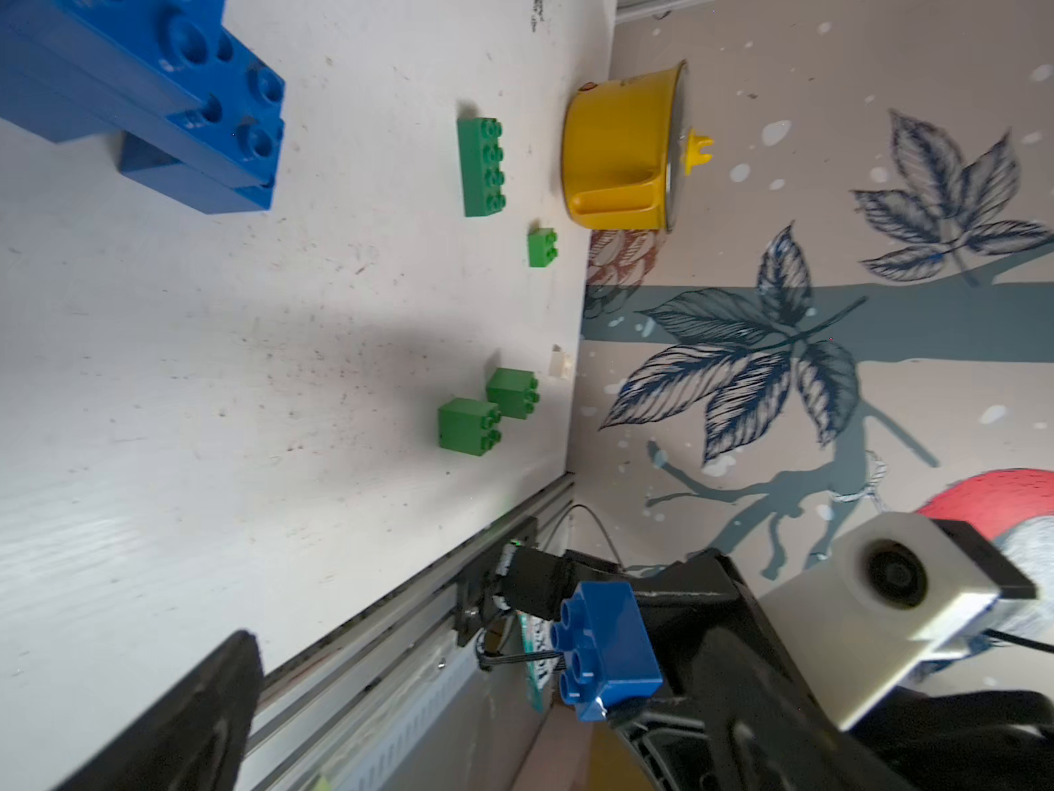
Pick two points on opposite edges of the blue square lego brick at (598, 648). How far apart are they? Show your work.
Actual size ≈ 2.8 cm
Edge pixels: (565, 660), (646, 632)
Size in the image = √((646 − 565)² + (660 − 632)²) = 86 px
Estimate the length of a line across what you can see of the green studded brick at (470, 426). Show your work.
Actual size ≈ 4.6 cm
Edge pixels: (438, 426), (495, 427)
Size in the image = √((495 − 438)² + (427 − 426)²) = 57 px
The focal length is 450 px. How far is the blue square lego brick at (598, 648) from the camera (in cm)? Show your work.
Distance = focal length × actual size ÷ size in the image = 450 × 2.8 ÷ 86 = 14.7 cm
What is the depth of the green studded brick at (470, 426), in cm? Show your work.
Distance = focal length × actual size ÷ size in the image = 450 × 4.6 ÷ 57 = 36.3 cm
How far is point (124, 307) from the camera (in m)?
0.160
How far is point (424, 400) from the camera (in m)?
0.340
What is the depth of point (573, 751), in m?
0.722
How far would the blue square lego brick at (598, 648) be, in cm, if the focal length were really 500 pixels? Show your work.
Distance = focal length × actual size ÷ size in the image = 500 × 2.8 ÷ 86 = 16.3 cm
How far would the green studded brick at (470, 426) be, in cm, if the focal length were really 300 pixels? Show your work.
Distance = focal length × actual size ÷ size in the image = 300 × 4.6 ÷ 57 = 24.2 cm
